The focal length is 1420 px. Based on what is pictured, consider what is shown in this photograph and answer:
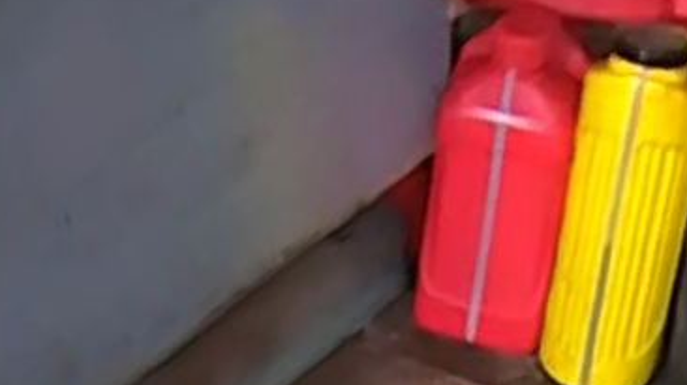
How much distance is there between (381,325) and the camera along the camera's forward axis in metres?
1.236

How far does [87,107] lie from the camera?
74.0cm

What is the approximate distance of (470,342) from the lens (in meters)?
1.191

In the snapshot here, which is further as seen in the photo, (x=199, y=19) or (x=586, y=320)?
(x=586, y=320)

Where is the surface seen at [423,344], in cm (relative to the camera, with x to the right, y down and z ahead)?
(6.7, 12.9, 121.2)

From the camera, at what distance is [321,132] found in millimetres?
978

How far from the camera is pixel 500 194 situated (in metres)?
1.128

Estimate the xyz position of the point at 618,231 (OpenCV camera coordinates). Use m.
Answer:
(0.206, 0.030, 1.083)

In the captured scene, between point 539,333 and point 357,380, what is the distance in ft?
0.501

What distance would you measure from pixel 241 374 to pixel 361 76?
256 mm

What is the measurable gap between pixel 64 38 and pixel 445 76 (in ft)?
1.621

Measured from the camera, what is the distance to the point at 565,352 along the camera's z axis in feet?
3.737

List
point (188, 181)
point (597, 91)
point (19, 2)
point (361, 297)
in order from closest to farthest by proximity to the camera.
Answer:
1. point (19, 2)
2. point (188, 181)
3. point (597, 91)
4. point (361, 297)

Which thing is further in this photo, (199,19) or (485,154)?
(485,154)

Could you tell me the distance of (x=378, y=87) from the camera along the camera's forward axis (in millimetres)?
1063

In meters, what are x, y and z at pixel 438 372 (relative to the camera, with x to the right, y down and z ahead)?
(0.078, 0.149, 1.179)

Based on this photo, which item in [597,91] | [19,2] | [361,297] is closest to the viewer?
[19,2]

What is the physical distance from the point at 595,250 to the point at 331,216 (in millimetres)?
219

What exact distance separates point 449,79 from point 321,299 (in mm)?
212

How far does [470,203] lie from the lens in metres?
1.142

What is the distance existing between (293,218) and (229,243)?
0.076m

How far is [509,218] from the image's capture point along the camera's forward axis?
113.8 centimetres

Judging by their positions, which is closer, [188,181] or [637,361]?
[188,181]
